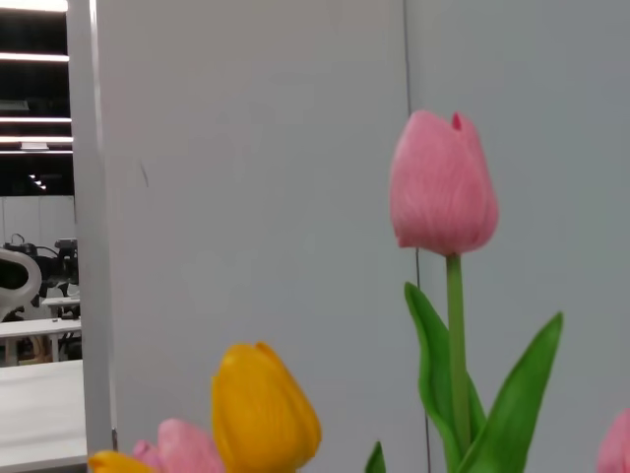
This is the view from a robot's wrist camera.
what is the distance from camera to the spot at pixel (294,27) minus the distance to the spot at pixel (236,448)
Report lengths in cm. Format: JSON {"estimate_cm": 54.5}
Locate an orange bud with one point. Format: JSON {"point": [264, 409]}
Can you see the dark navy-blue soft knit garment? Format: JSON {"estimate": false}
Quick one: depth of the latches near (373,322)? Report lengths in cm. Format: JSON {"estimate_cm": null}
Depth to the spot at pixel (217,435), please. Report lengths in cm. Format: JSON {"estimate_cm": 20.1}
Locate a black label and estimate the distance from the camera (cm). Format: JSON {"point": null, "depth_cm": null}
